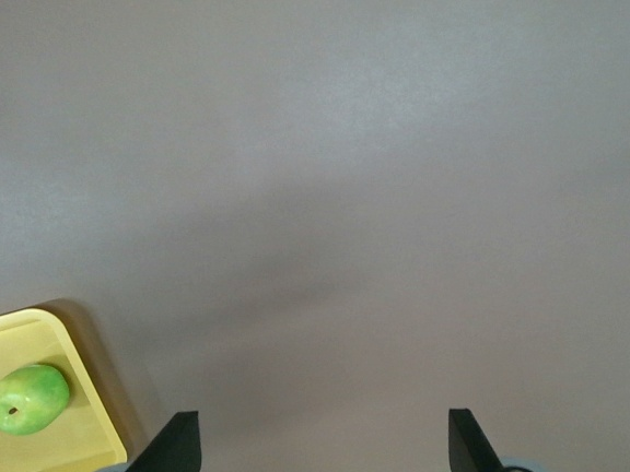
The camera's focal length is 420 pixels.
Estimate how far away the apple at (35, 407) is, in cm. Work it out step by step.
Physical size ≈ 8.3 cm
Opposite edges: (35, 364), (35, 432)
Apparent size = 432 − 364 = 68 px
Depth = focal length × physical size ÷ apparent size = 420 × 8.3 ÷ 68 = 51.3 cm
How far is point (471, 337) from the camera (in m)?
0.602
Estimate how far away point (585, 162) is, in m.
0.545
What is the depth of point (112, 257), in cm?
53.9
